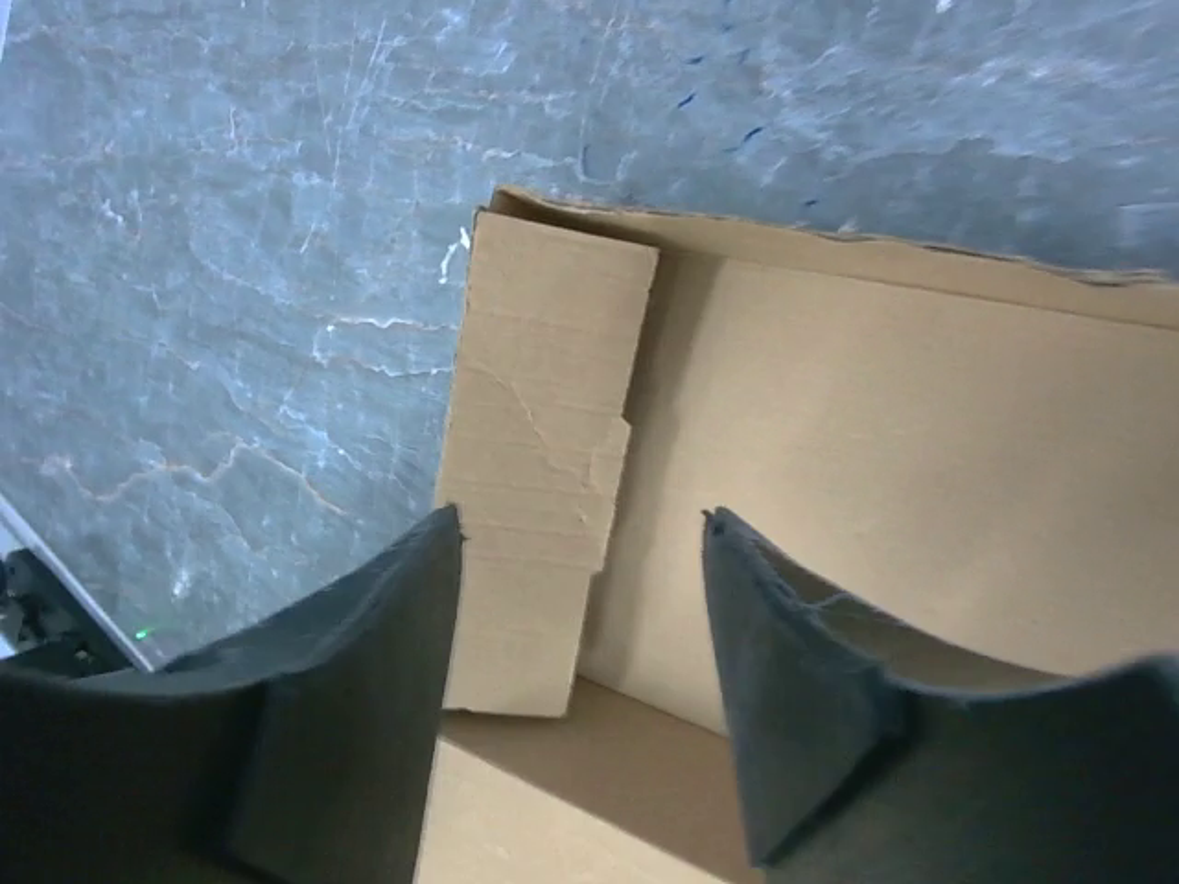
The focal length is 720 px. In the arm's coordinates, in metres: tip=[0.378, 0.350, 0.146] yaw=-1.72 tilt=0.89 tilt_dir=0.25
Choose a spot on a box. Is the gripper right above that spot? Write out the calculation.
Box: pixel (944, 422)
Going straight down, the gripper lands at: (729, 463)
Gap right in the picture ≈ 0.070 m
Gap up in the picture ≈ 0.017 m
Picture right, in the arm's axes = (cos(yaw), sin(yaw)) = (cos(-1.72), sin(-1.72)) = (-0.149, -0.989)
Picture up, in the arm's axes = (-sin(yaw), cos(yaw)) = (0.989, -0.149)
Move = gap right × picture right + gap up × picture up = 0.070 × (-0.149, -0.989) + 0.017 × (0.989, -0.149) = (0.006, -0.072) m
New position = tip + move = (0.378, 0.350) + (0.006, -0.072) = (0.384, 0.278) m
Length of the move = √(0.006² + (-0.072)²) = 0.072 m
Lined up (within 0.02 m)? 0.072 ≥ 0.02, so no
